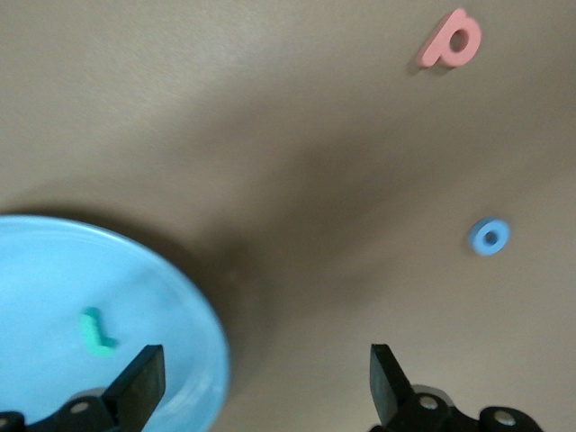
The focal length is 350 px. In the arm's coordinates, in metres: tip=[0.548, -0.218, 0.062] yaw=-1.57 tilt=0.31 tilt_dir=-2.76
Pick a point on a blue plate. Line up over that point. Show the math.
Blue plate: at (63, 267)
Spot straight below the gripper: (261, 276)
Error right in the image: about -0.115 m
Error up in the image: about 0.021 m
Image right, in the arm's axes = (cos(yaw), sin(yaw)) = (cos(-1.57), sin(-1.57)) = (0.001, -1.000)
Image up, in the arm's axes = (-sin(yaw), cos(yaw)) = (1.000, 0.001)
Move = error right * image right + error up * image up = -0.115 * (0.001, -1.000) + 0.021 * (1.000, 0.001) = (0.021, 0.115) m
New position = tip + move = (0.548, -0.218) + (0.021, 0.115) = (0.569, -0.103) m
Distance to move = sqrt(0.021^2 + 0.115^2) = 0.117 m
Lined up already (within 0.02 m)? 0.117 >= 0.02, so no
